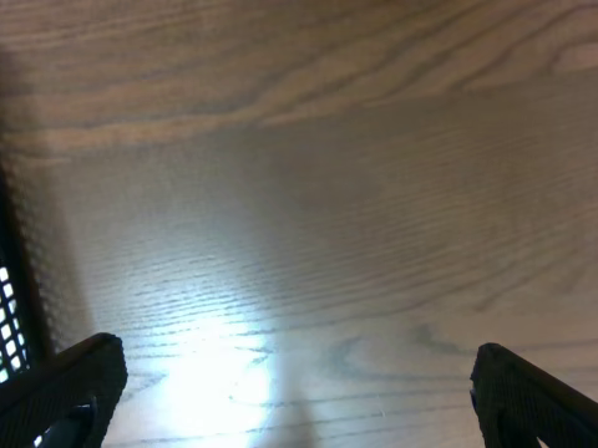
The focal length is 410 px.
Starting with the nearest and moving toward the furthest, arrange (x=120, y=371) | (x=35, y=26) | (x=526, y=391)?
(x=526, y=391), (x=120, y=371), (x=35, y=26)

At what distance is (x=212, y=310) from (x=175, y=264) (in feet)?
0.155

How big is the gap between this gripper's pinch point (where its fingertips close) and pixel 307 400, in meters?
0.274

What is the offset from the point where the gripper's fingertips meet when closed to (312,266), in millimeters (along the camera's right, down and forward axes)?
(11, -1, 225)

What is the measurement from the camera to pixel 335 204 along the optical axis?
0.311 meters

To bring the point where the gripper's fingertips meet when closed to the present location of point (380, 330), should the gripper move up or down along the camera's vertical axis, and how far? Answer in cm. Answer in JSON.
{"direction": "down", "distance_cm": 5.4}

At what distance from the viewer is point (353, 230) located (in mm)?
316

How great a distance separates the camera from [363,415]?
1.149 ft

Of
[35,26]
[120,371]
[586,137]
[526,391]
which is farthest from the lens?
[586,137]

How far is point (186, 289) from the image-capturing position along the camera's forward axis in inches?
12.49

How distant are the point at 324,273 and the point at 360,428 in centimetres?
14.7

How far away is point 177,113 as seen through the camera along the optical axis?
0.952 feet

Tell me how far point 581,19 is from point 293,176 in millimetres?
241

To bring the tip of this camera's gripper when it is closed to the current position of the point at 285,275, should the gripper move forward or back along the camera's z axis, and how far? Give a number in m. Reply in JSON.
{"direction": "forward", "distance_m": 0.225}

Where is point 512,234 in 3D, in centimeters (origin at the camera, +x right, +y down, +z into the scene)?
(17.2, 0.9, 32.5)

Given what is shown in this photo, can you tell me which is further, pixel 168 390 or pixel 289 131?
pixel 168 390

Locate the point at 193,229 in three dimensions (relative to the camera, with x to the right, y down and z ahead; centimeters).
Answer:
(-8.0, 0.4, 30.8)

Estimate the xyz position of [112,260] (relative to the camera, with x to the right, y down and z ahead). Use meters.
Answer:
(-0.143, 0.028, 0.309)

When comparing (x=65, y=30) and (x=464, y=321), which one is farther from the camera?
(x=464, y=321)

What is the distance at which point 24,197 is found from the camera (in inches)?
11.61

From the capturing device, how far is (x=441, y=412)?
354mm

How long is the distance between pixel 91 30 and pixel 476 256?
0.333m

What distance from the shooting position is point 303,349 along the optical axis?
334 millimetres

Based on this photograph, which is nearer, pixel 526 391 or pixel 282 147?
pixel 526 391

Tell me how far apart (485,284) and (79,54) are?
1.160ft

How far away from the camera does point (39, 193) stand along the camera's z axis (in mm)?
295

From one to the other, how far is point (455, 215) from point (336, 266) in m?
0.101
